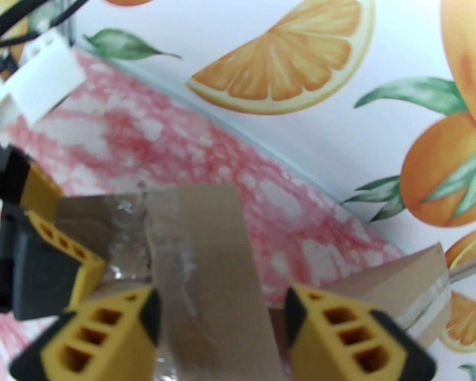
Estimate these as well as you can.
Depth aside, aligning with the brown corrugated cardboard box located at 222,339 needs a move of 0.3 centimeters to the left and 6.3 centimeters down.
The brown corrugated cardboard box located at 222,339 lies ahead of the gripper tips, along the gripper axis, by 1.1 centimeters.
